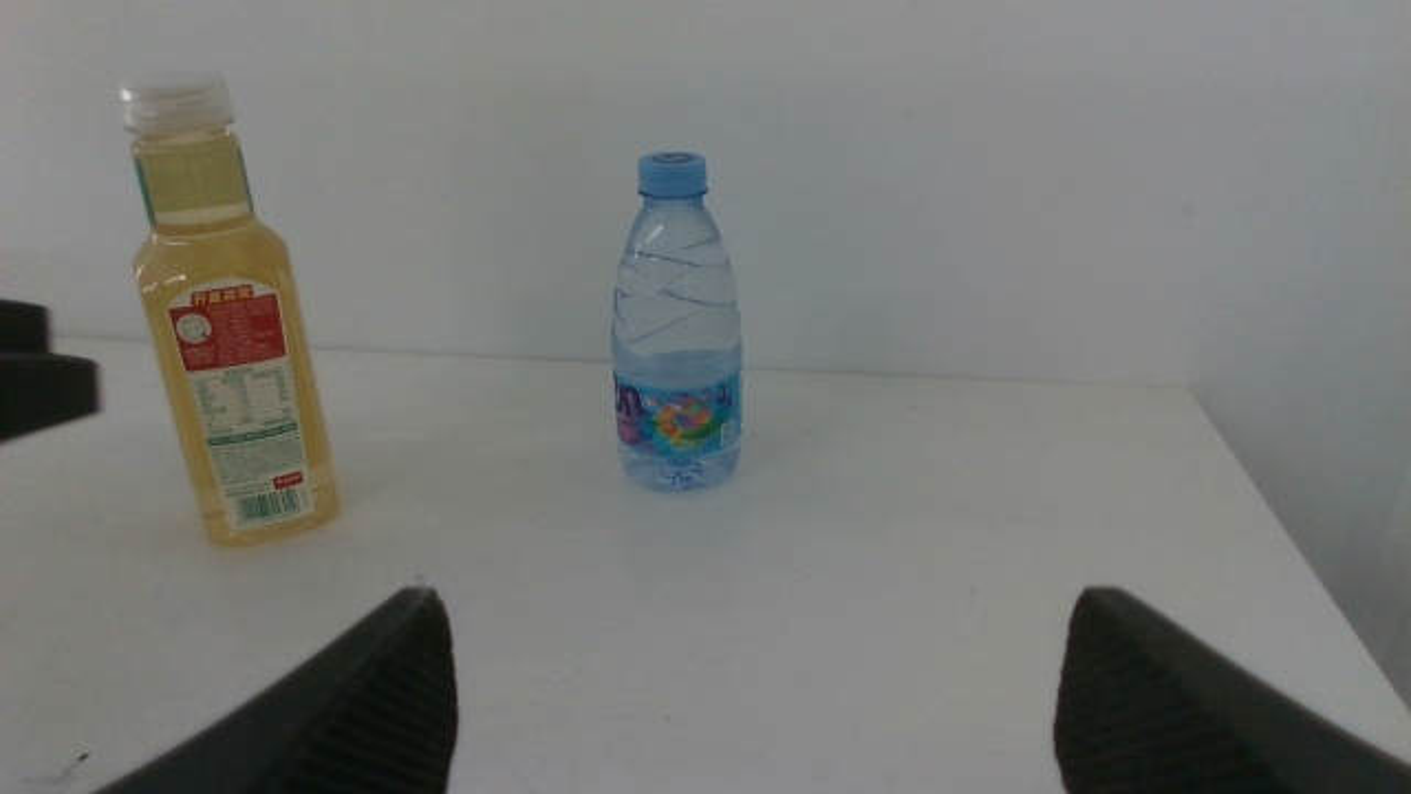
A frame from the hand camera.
- Distance of the bottle seen at 212,272 from the lens?
1) 40.9 cm
2) 65.9 cm
- 1
- how long is the bottle seen at 212,272
1) 29.2 cm
2) 14.4 cm
3) 20.5 cm
- 3
